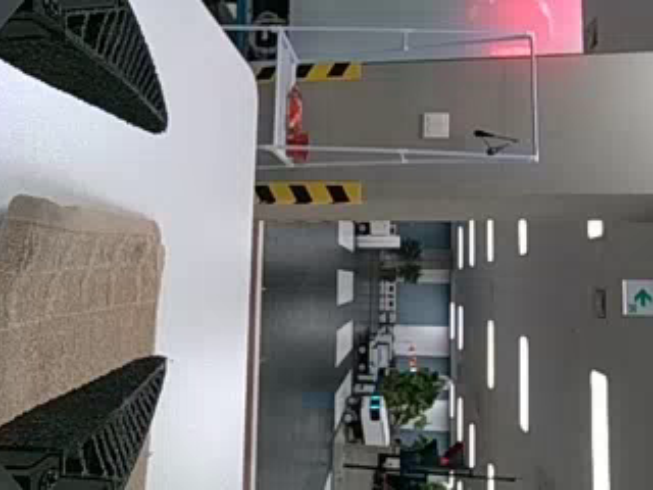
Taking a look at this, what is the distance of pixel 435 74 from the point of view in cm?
214.0

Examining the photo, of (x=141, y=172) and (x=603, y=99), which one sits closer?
(x=141, y=172)

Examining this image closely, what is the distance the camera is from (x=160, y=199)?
41.3 centimetres

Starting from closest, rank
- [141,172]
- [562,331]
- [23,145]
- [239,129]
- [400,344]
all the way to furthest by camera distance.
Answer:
1. [23,145]
2. [141,172]
3. [239,129]
4. [562,331]
5. [400,344]

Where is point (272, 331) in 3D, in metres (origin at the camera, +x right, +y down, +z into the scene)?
(-0.438, 0.710, 3.637)

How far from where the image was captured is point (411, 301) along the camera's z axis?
11525 mm

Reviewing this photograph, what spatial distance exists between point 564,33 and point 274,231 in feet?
8.009

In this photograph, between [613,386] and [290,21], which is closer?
[290,21]

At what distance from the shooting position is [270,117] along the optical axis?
227.4 centimetres

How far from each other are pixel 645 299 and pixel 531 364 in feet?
11.107

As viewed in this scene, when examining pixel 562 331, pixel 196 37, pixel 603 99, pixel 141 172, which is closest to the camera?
pixel 141 172

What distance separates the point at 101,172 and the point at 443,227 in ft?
38.407

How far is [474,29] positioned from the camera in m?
2.119

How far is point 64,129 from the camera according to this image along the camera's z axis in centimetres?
30.1

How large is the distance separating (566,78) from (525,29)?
1.025 ft

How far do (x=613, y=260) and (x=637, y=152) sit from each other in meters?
1.891

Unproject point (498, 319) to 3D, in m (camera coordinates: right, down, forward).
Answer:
(3.052, 1.320, 7.695)

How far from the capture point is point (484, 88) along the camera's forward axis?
6.845 ft

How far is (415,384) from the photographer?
8937 mm

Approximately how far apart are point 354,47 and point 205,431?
6.773 feet

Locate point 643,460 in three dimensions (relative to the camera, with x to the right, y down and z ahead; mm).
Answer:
(2230, 1516, 2997)

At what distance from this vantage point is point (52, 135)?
292 mm

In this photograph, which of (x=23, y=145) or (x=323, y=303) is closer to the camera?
(x=23, y=145)
